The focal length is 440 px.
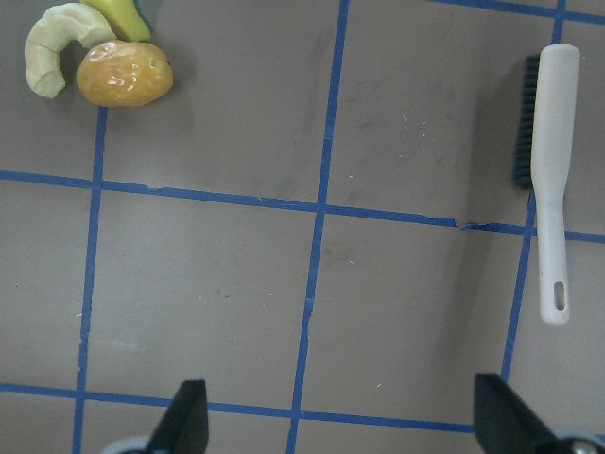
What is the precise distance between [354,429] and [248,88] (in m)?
0.408

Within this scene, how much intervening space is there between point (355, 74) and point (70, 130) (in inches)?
12.35

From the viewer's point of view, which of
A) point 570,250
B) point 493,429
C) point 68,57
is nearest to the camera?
point 493,429

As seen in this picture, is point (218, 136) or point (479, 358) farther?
point (479, 358)

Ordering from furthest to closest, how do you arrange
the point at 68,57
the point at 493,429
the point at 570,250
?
the point at 570,250
the point at 68,57
the point at 493,429

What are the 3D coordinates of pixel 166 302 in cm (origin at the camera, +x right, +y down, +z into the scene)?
(-15.8, 8.7, 48.9)

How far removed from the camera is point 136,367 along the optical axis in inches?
19.46

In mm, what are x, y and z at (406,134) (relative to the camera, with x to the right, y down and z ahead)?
(108, -98, 482)

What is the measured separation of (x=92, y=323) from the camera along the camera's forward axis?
48.7 centimetres

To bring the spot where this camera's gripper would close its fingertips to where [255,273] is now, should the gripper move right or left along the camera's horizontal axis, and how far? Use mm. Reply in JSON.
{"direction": "left", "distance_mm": 70}

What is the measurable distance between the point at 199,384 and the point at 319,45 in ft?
1.347

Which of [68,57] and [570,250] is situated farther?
[570,250]

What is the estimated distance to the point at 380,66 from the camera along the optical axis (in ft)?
1.554

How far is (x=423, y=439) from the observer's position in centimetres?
51.7

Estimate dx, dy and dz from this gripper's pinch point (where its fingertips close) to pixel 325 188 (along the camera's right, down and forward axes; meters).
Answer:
(0.008, -0.099, 0.324)

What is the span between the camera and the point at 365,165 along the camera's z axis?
0.483m

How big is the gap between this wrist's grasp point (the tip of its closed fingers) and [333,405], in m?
0.380

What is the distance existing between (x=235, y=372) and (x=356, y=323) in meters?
0.149

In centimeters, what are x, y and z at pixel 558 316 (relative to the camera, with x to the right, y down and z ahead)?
(23.7, 8.7, 41.2)

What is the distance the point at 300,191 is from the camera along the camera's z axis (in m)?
0.483

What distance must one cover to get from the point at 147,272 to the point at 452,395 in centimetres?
37.8

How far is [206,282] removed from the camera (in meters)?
0.488

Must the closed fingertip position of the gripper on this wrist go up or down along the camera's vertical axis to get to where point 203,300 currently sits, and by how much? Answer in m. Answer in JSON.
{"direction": "down", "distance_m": 0.025}

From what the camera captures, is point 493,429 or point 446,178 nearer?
point 493,429

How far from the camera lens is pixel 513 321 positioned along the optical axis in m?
0.507

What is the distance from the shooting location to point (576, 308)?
508 millimetres

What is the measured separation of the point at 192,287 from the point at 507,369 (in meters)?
0.377
